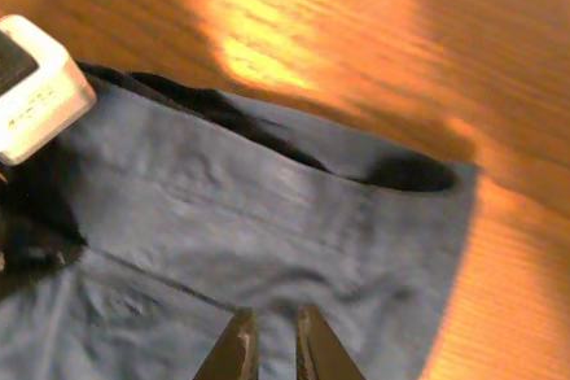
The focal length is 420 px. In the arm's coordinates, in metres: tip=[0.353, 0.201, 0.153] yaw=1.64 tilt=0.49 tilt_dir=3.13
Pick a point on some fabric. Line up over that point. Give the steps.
Fabric: pixel (239, 205)
Spot straight below the gripper: (263, 257)
Offset right in the picture ~ -0.015 m
Offset up in the picture ~ 0.032 m
Picture right, in the arm's axes = (cos(yaw), sin(yaw)) = (cos(1.64), sin(1.64)) = (-0.069, 0.998)
Picture up, in the arm's axes = (-sin(yaw), cos(yaw)) = (-0.998, -0.069)
Move = offset right * picture right + offset up * picture up = -0.015 * (-0.069, 0.998) + 0.032 * (-0.998, -0.069) = (-0.031, -0.017) m
Goal = tip + move = (0.353, 0.201) + (-0.031, -0.017) = (0.322, 0.184) m
Length of the move = sqrt((-0.031)**2 + (-0.017)**2) = 0.035 m
Lined up already (within 0.02 m)? 0.035 >= 0.02, so no
